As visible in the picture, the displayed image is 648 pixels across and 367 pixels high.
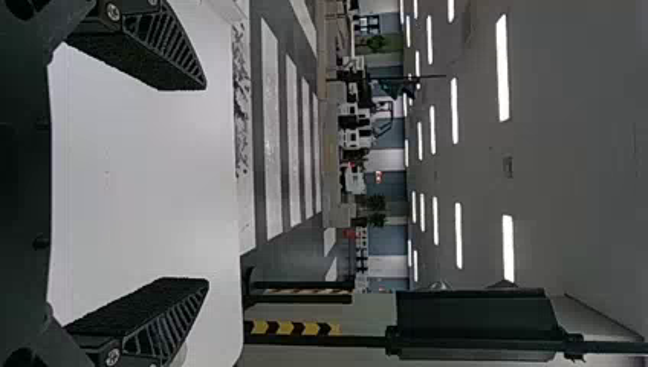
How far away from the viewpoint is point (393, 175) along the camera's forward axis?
35.696 feet

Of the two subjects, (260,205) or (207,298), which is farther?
(260,205)

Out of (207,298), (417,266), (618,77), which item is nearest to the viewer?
(207,298)

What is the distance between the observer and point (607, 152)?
7.591 feet

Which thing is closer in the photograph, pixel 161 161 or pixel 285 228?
pixel 161 161

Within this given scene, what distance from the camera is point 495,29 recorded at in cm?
424.2

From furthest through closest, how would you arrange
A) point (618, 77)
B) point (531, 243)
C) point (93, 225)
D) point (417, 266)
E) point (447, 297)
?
point (417, 266) > point (531, 243) > point (618, 77) > point (447, 297) > point (93, 225)

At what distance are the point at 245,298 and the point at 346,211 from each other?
15.538ft

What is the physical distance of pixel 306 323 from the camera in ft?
7.854

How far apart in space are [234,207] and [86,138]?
1.331 feet

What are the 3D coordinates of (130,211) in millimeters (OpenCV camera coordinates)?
(-266, 40, 442)

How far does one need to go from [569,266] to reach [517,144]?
1.482m

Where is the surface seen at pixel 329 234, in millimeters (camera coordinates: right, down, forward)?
(3, 1217, 7684)

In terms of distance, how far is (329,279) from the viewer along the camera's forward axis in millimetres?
7521

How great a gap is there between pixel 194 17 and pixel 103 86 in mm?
293

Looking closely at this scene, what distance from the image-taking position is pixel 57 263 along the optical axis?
13.28 inches

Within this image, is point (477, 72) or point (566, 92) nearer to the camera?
point (566, 92)

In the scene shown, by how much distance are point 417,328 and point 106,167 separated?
154.1 cm

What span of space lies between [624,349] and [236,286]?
5.385 ft

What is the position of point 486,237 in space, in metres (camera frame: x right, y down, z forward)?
(2.308, 0.817, 4.846)

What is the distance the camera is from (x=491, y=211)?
4.630 meters

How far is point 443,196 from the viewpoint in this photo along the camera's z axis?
299.10 inches

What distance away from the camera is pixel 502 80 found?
13.212 ft
